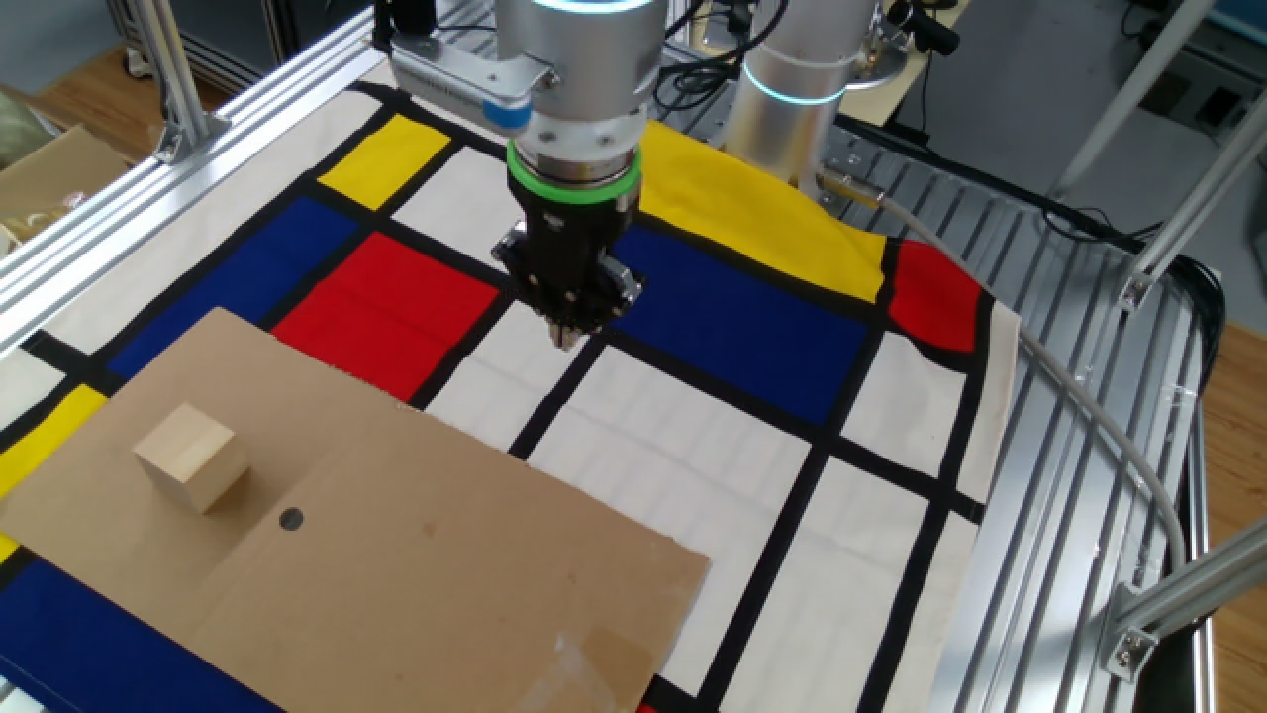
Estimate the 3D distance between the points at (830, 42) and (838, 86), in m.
0.068
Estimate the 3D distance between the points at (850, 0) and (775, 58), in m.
0.102
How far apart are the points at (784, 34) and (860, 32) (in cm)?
8.0
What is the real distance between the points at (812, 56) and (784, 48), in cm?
3.1
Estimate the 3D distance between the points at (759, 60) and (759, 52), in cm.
0.9
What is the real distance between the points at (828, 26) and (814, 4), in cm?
2.8
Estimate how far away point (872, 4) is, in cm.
93.9
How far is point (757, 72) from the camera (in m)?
1.021
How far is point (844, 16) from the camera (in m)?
0.933
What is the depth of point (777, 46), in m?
0.978
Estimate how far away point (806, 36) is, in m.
0.952
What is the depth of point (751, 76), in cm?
103.4
